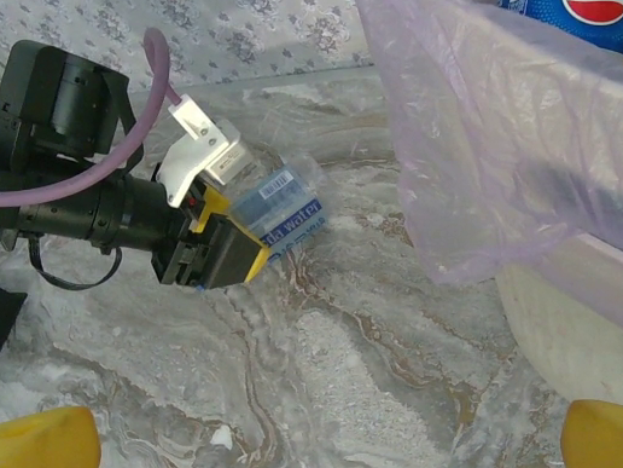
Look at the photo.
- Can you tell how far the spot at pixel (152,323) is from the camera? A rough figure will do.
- Around 48 centimetres.
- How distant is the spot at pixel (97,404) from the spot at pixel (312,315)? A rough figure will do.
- Looks like 23 centimetres.
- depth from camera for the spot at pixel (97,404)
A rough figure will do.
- Roughly 46 centimetres from the viewpoint.
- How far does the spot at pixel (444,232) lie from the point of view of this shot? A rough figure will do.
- 14 centimetres, roughly.
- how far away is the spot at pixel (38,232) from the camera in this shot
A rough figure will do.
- Roughly 32 centimetres.
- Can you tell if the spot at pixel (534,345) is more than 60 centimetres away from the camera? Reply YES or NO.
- NO
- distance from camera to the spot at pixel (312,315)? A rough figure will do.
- Around 42 centimetres.
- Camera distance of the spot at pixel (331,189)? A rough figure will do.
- Close to 48 centimetres.
